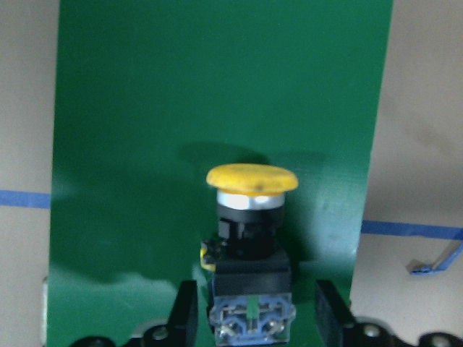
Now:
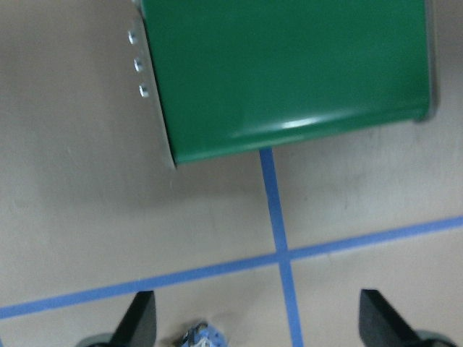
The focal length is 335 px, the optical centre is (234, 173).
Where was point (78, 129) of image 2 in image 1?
out of view
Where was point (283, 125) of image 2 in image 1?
out of view
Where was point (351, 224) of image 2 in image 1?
out of view
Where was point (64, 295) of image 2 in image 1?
out of view
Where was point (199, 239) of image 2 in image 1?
out of view
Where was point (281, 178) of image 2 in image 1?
out of view
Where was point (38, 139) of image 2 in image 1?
out of view
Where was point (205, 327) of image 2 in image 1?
out of view
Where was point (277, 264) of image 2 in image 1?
out of view
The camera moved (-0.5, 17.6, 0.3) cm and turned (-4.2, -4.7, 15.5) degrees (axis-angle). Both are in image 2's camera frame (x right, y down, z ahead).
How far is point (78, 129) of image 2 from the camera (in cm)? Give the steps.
In image 1: out of view, so can't triangulate
Estimated depth ≈ 24.3 cm
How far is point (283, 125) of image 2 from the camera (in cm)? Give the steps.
In image 1: out of view, so can't triangulate
Estimated depth ≈ 18.4 cm
